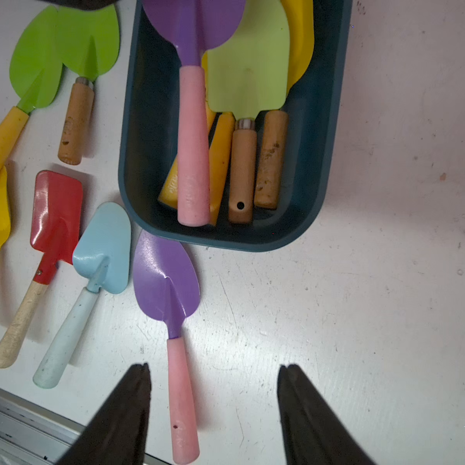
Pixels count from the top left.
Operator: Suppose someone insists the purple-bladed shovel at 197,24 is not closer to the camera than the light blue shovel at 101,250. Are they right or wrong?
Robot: wrong
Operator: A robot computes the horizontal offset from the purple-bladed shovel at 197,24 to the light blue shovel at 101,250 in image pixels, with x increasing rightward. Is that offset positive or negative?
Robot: negative
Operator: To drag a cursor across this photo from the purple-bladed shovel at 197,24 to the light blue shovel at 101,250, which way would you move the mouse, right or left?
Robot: left
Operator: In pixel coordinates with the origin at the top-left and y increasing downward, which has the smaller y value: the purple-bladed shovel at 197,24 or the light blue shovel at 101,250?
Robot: the purple-bladed shovel
